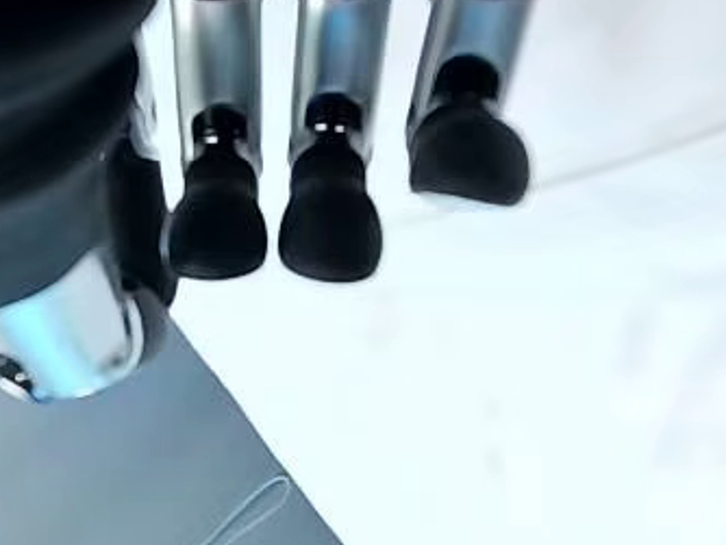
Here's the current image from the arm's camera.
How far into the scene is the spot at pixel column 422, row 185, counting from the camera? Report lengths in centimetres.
13.7 centimetres.

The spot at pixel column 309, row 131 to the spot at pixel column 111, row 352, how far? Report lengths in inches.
2.5 inches.

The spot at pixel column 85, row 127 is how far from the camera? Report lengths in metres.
0.085 metres.

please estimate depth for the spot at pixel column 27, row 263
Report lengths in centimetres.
9.8 centimetres.

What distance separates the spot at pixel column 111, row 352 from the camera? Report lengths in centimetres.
13.9 centimetres.

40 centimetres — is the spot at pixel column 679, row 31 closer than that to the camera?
Yes.

